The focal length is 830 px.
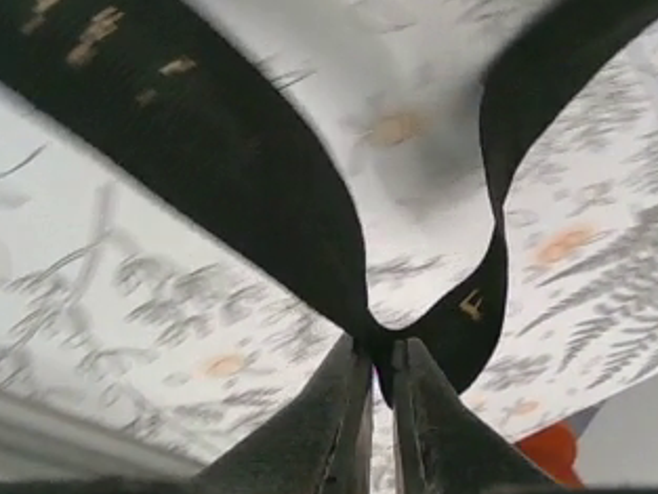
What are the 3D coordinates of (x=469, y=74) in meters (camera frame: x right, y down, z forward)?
(0.028, -0.034, 0.160)

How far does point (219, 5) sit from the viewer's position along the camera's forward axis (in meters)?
0.133

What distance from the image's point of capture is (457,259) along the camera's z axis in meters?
0.213

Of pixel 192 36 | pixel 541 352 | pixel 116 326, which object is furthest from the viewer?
pixel 541 352

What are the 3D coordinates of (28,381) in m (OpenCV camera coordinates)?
(-0.072, 0.033, 0.205)

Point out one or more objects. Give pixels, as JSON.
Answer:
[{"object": "lettered black ribbon", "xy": [30, 38]}]

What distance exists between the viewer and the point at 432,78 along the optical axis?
0.158m

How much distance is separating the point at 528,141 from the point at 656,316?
0.131m

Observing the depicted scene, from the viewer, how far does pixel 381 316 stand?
0.741 ft

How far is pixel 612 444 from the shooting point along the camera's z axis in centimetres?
38.6

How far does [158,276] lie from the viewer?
7.27 inches

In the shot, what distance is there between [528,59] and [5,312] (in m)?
0.121

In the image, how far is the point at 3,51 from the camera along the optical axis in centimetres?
12.2

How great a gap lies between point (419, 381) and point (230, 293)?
90mm

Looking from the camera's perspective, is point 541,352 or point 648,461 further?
point 648,461

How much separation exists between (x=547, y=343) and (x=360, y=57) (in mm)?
152

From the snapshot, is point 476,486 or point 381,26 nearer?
point 476,486

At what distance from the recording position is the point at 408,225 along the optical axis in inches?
7.68
